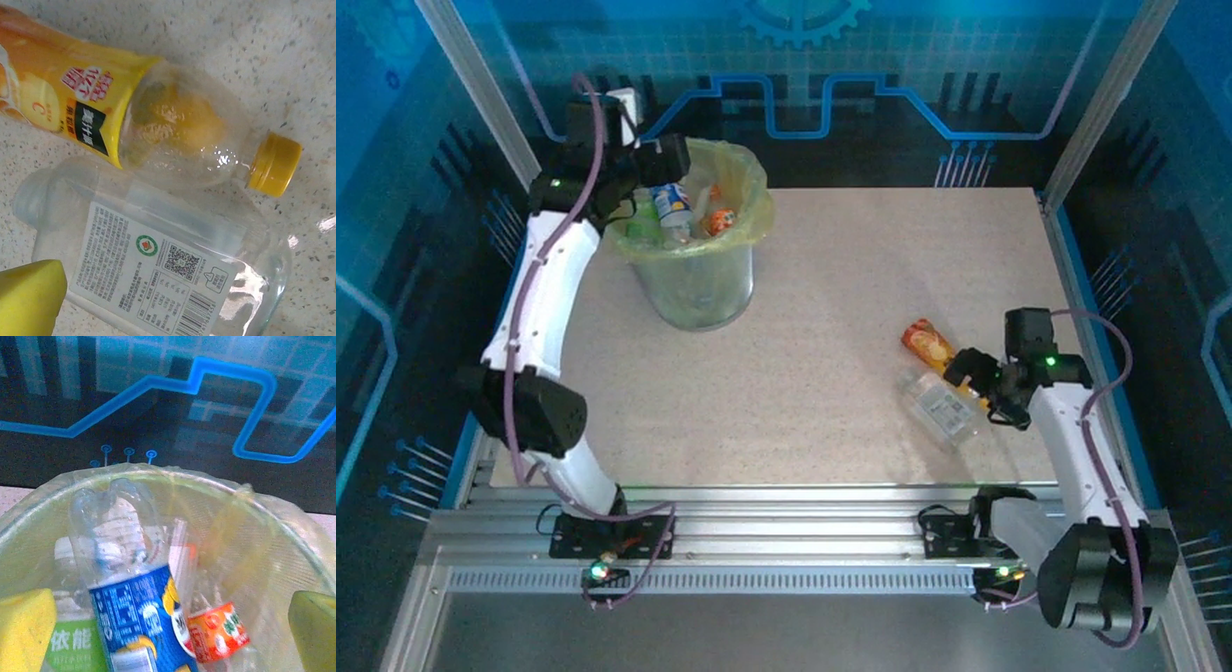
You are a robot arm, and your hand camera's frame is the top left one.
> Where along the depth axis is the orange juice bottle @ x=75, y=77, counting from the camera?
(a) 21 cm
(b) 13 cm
b
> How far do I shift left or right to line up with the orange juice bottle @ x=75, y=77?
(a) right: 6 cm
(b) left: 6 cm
b
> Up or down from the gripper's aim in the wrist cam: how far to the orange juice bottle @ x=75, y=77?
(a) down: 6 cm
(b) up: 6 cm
b
